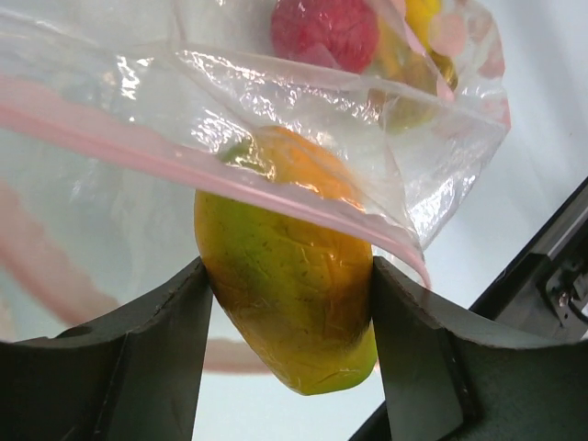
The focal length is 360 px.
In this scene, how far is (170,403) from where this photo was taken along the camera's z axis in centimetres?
9.1

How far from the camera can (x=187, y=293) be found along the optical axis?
0.107m

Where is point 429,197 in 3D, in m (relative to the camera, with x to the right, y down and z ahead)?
(0.112, -0.015, 0.302)

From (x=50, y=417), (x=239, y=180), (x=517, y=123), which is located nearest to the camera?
(x=50, y=417)

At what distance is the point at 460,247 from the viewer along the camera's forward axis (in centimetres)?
33.4

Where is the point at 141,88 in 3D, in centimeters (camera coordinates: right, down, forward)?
(-9.4, -7.7, 21.8)

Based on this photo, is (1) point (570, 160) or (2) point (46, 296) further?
(1) point (570, 160)

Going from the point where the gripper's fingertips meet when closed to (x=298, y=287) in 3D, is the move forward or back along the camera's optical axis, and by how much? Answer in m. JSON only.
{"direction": "back", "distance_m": 0.036}

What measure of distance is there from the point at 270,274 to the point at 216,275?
0.072 ft

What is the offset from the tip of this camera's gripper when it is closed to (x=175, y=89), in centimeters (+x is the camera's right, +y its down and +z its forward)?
(-7.3, -9.6, 7.3)

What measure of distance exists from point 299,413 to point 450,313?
0.237 metres

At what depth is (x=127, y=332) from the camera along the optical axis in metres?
0.073

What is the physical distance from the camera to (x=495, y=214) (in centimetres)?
34.9

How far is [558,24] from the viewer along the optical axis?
1.192ft

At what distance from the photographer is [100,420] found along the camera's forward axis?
2.53 inches

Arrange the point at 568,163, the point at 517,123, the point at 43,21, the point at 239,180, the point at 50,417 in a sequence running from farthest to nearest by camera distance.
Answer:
the point at 568,163 > the point at 517,123 > the point at 43,21 > the point at 239,180 > the point at 50,417

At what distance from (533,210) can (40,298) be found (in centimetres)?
43.2

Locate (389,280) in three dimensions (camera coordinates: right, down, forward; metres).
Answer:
(0.030, 0.021, 0.115)

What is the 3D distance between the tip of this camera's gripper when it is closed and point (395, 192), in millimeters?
155

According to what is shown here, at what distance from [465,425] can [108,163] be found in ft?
0.726

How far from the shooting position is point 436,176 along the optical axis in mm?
302

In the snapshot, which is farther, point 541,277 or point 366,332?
point 541,277

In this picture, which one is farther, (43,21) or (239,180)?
(43,21)

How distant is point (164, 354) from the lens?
0.289 feet

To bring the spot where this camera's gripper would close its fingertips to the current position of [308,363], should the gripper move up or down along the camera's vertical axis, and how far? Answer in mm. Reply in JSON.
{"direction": "down", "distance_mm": 33}

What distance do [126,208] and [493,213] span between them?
0.323 meters

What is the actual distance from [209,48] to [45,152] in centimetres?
11.7
